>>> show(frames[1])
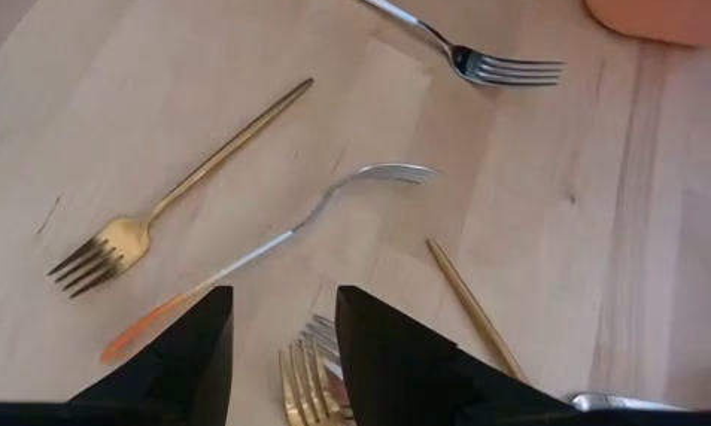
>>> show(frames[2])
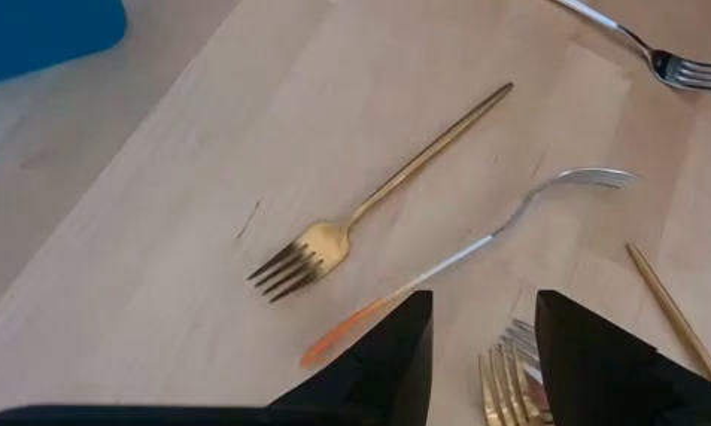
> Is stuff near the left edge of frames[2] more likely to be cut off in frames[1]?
Yes
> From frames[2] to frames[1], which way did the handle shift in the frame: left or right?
Left
